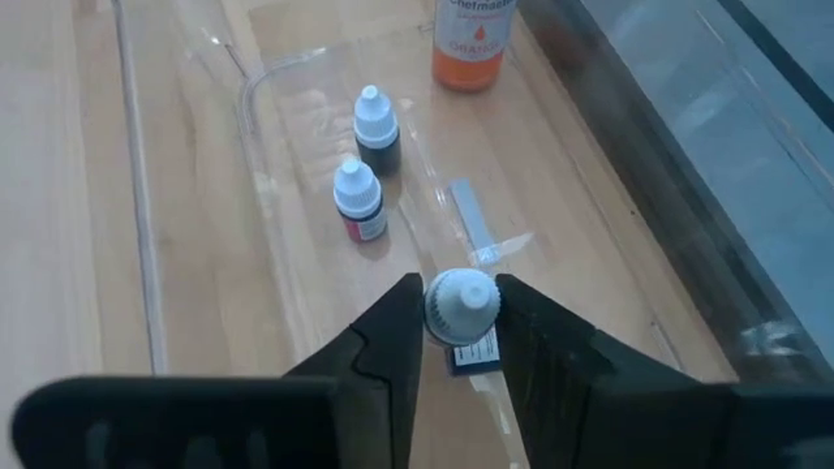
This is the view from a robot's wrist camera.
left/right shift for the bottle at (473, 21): right 0.013 m
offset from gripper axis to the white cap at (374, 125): left 0.026 m; up 0.038 m
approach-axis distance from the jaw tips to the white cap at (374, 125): 0.070 m
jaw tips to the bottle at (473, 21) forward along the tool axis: 0.088 m
